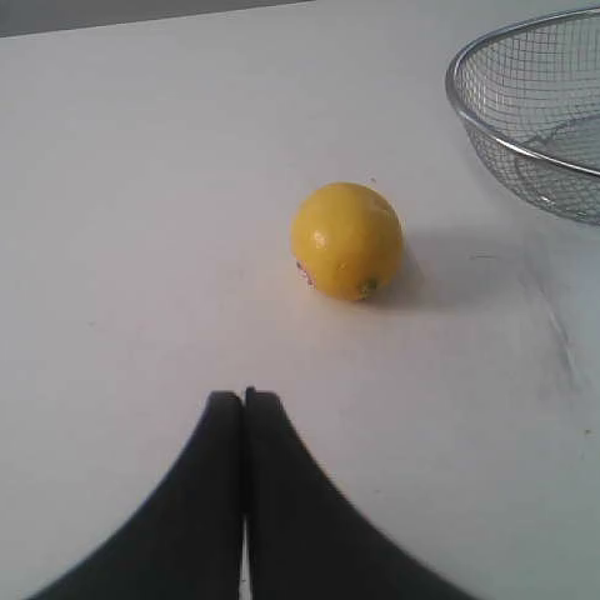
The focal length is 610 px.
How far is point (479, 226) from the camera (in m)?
0.359
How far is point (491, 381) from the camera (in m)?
0.276
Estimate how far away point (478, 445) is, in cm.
25.2
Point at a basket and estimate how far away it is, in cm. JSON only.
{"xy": [543, 88], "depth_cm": 44.0}
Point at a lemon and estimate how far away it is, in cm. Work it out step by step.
Pixel: (345, 228)
Opposite edges: (315, 191), (378, 287)
Apparent size = sqrt((378 - 315)**2 + (287 - 191)**2) = 115 px
Physical size ~ 5.9 cm
Depth = focal length * physical size / apparent size = 610 * 5.9 / 115 = 31.3 cm
